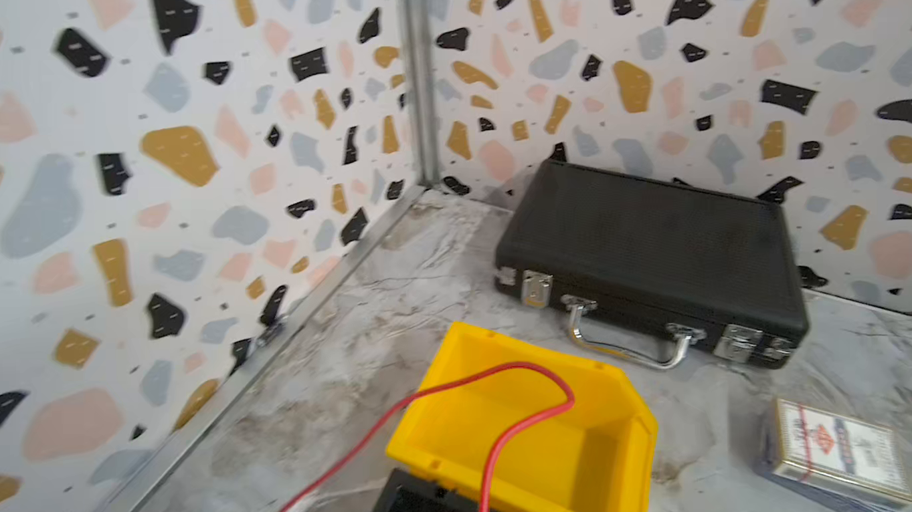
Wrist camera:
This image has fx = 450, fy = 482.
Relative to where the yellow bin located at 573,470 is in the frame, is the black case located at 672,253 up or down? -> Up
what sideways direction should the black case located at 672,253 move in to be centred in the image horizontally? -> Left
